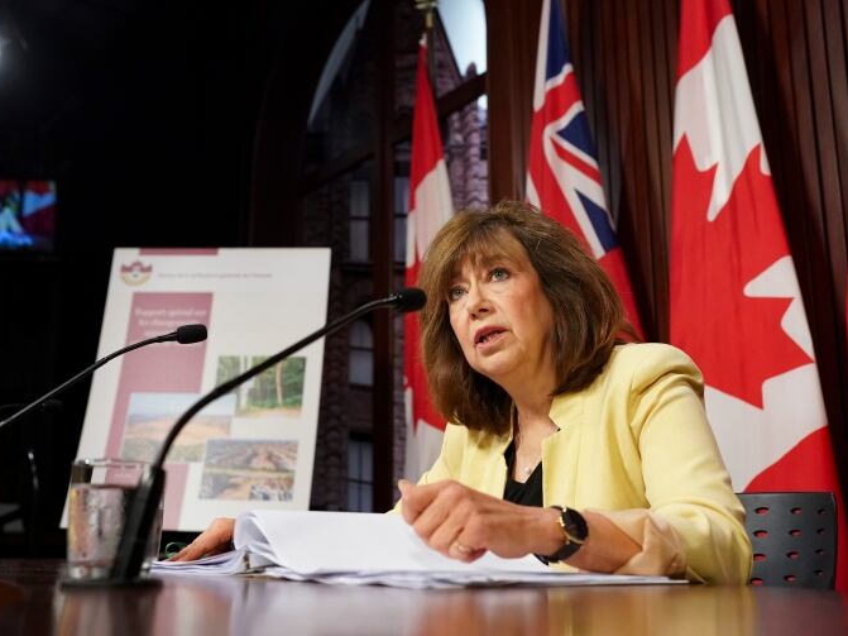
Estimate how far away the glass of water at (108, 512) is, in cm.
90.8
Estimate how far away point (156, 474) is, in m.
0.892
